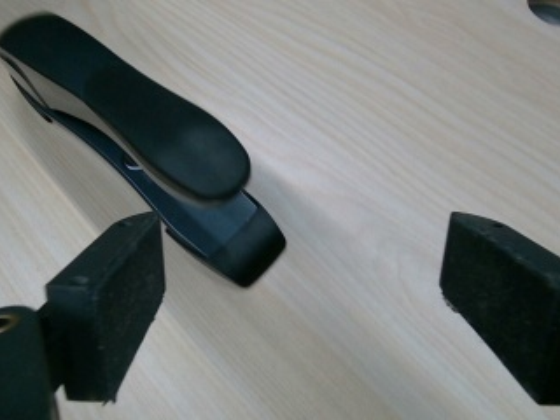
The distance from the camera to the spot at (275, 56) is 29.2 centimeters.
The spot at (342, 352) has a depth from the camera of 20.5 centimeters.
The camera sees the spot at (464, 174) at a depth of 24.7 centimeters.
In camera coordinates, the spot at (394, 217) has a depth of 23.7 centimeters.
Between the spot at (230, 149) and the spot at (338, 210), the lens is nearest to the spot at (230, 149).
